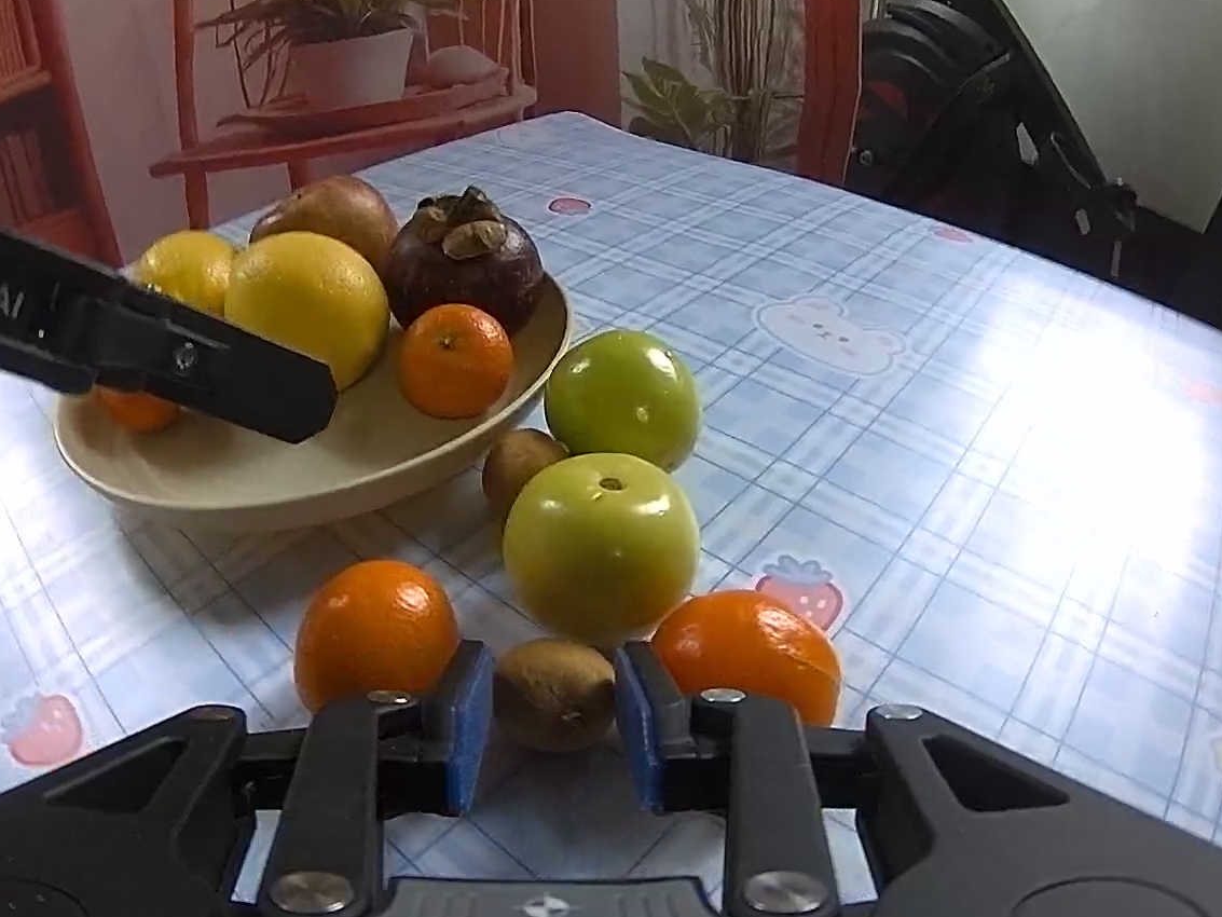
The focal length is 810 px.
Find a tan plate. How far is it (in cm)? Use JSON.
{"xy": [195, 474], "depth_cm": 25.9}
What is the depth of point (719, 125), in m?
1.014
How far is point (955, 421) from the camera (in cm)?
26.7
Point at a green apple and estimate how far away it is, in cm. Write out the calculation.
Position in the image: (620, 391)
Edges: (548, 382), (698, 408)
Span in the image = sqrt((698 - 548)**2 + (408 - 382)**2) = 152 px
Real span ~ 4.4 cm
Distance from the camera = focal length * real span / span in the image = 810 * 4.4 / 152 = 23.4 cm
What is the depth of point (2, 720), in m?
0.183
